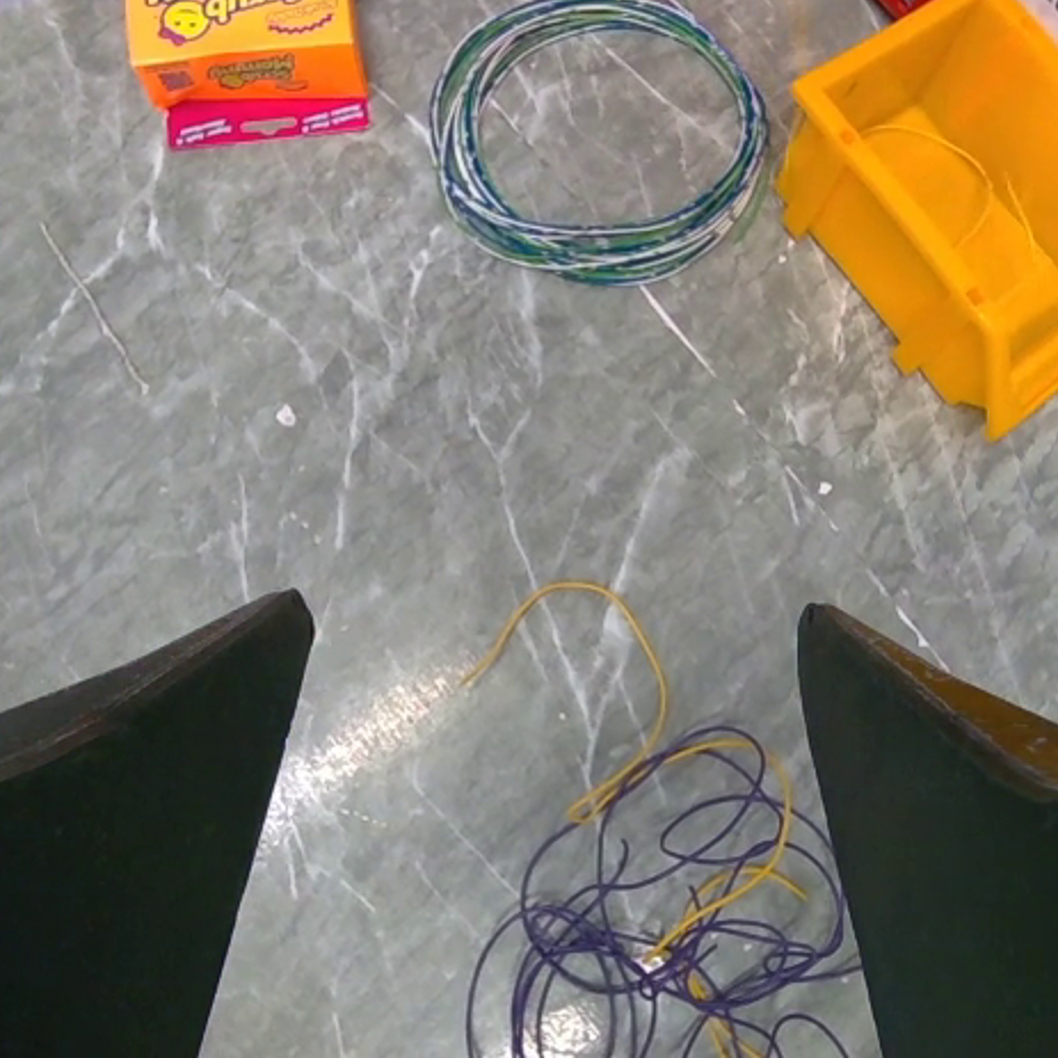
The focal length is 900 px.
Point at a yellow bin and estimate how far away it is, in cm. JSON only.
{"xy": [1006, 222], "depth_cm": 46.8}
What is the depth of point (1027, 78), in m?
0.418
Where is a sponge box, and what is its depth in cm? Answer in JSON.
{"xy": [225, 30], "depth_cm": 41.9}
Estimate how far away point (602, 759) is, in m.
0.395
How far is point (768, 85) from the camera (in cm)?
47.9
